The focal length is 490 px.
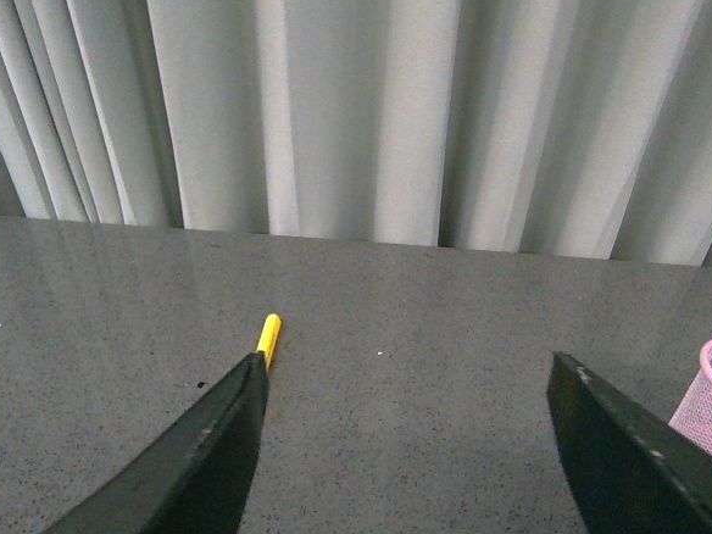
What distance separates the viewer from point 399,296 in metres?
0.57

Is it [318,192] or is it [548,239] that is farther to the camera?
[548,239]

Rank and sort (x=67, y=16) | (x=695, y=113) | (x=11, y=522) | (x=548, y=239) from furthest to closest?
1. (x=548, y=239)
2. (x=695, y=113)
3. (x=67, y=16)
4. (x=11, y=522)

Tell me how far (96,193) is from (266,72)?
0.964 feet

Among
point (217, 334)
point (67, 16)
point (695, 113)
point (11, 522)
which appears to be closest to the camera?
point (11, 522)

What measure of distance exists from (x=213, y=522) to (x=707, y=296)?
2.292 ft

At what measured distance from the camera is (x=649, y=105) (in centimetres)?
54.3

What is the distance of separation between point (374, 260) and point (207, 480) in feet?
1.88

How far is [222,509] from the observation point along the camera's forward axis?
77mm

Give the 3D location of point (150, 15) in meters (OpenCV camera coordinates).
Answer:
(-0.220, -0.270, 0.518)

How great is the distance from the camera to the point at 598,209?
24.74 inches

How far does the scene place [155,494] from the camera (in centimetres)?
6.2

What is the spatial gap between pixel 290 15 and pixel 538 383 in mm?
453

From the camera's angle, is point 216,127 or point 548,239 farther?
point 548,239

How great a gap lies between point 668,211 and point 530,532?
1.662ft

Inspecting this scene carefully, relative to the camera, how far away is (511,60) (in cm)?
54.3

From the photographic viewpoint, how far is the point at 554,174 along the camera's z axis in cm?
65.3

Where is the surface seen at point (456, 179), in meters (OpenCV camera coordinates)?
(0.137, -0.119, 0.663)

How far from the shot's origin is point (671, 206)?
642mm

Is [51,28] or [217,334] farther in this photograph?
[51,28]

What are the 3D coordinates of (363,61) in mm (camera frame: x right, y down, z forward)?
(9, -244, 578)

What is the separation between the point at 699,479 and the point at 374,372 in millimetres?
397

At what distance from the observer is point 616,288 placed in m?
0.61
